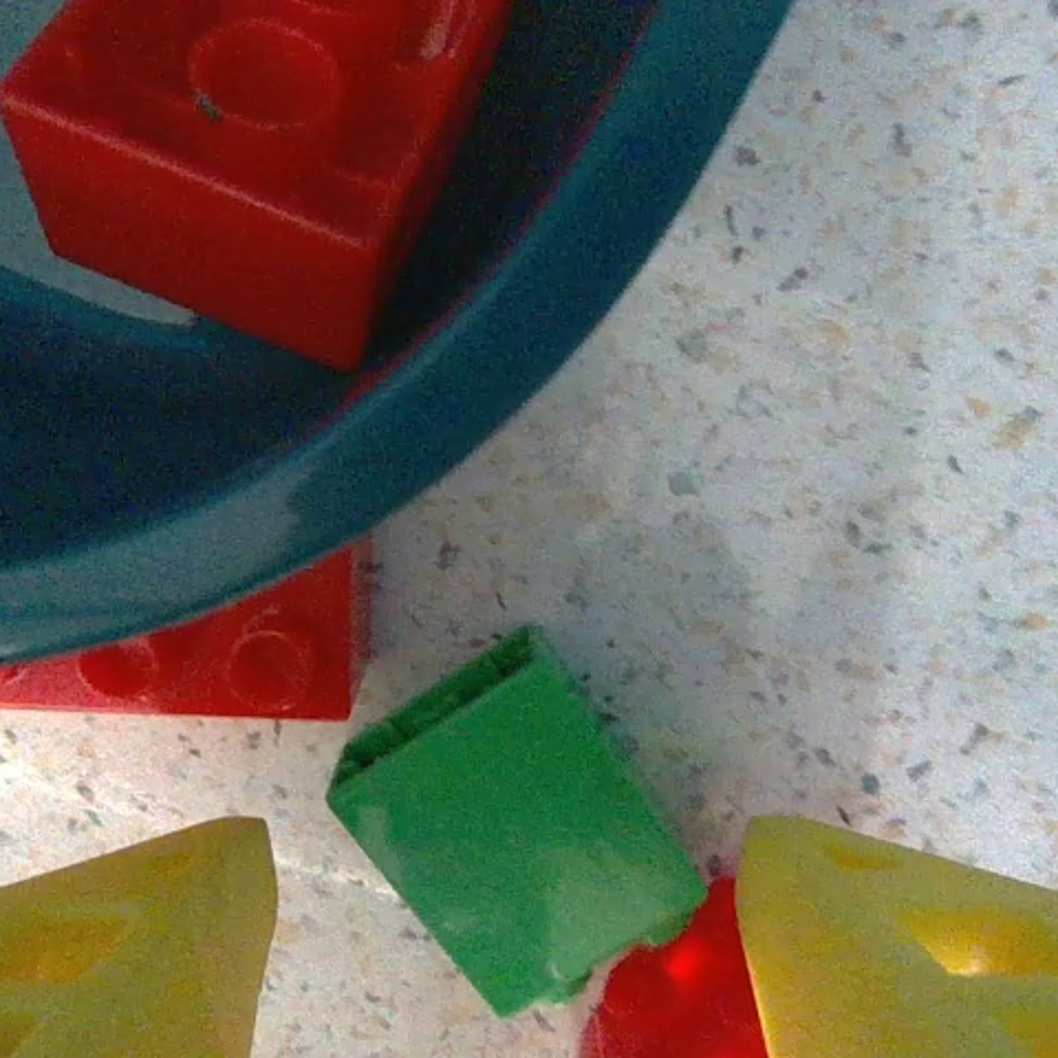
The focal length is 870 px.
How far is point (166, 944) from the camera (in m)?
0.07
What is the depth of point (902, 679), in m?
0.12
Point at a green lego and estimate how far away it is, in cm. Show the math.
Pixel: (516, 821)
Opposite edges: (421, 694), (599, 965)
Size in the image = sqrt((599 - 421)**2 + (965 - 694)**2) = 324 px
Real size ~ 4.0 cm
Distance from the camera = focal length * real size / size in the image = 870 * 4.0 / 324 = 10.7 cm
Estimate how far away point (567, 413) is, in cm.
10.9
